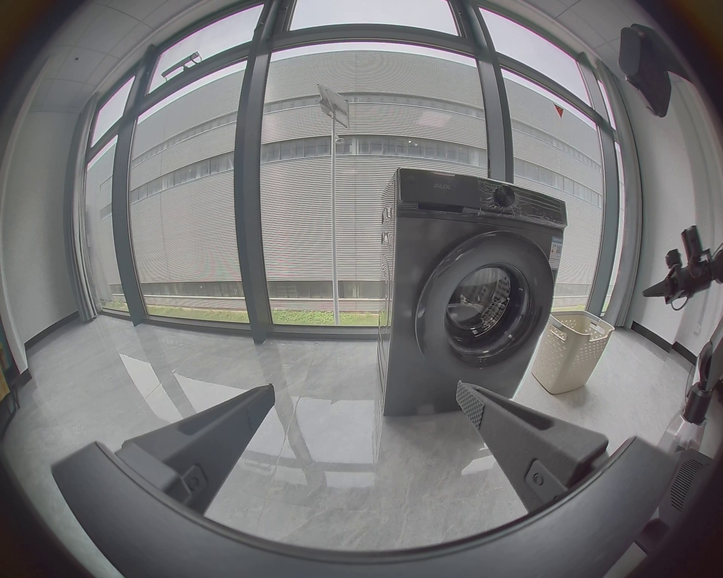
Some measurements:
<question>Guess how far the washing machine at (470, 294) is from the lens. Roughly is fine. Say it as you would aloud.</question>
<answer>fifty-seven centimetres</answer>
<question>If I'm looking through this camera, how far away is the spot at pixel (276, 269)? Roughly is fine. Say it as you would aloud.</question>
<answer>one hundred fifteen centimetres</answer>
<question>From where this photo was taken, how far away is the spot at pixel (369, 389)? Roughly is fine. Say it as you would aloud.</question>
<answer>eighty-one centimetres</answer>
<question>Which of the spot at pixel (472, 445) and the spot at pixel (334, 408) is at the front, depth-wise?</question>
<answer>the spot at pixel (472, 445)</answer>
